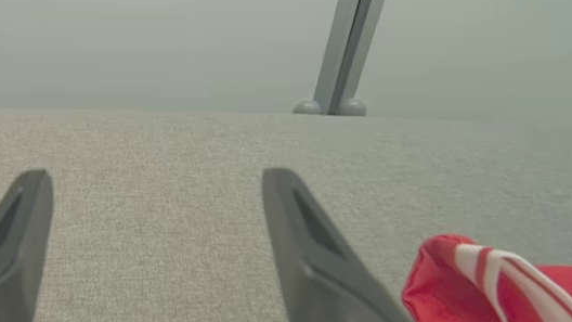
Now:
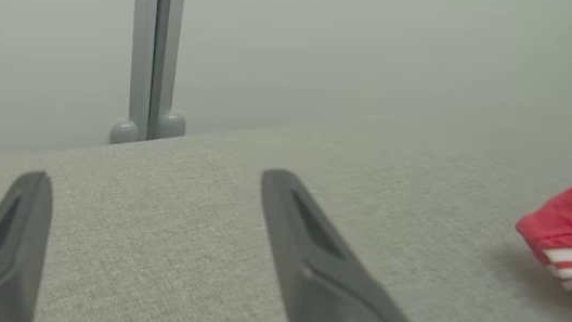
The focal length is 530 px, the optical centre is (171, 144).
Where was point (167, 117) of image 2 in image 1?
[349, 103]
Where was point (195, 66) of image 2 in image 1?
[385, 57]
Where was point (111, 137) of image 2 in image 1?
[294, 112]
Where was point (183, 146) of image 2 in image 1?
[385, 122]
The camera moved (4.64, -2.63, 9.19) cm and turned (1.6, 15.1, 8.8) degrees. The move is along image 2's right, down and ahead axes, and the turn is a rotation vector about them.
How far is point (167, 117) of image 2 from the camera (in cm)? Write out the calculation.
Match in image 1: (349, 103)
Lens distortion: small
Without the rotation = (349, 103) rotated by (-1.6, -15.1, -8.8) degrees = (197, 105)
Parallax in x = 197 - 167 = 30 px
Pixels from centre = 197 - 171 = 26 px
Depth = (focal length * move right - pixels from centre * move ahead) / parallax = (530 * 4.64 - 26 * 9.19) / 30 = (2459.2 - 238.94) / 30 = 2220.26 / 30 = 74.0 cm
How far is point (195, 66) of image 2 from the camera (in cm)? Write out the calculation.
Match in image 1: (385, 57)
Lens distortion: small
Without the rotation = (385, 57) rotated by (-1.6, -15.1, -8.8) degrees = (222, 58)
Parallax in x = 222 - 195 = 27 px
Pixels from centre = 222 - 171 = 51 px
Depth = (focal length * move right - pixels from centre * move ahead) / parallax = (530 * 4.64 - 51 * 9.19) / 27 = (2459.2 - 468.69) / 27 = 1990.51 / 27 = 73.7 cm
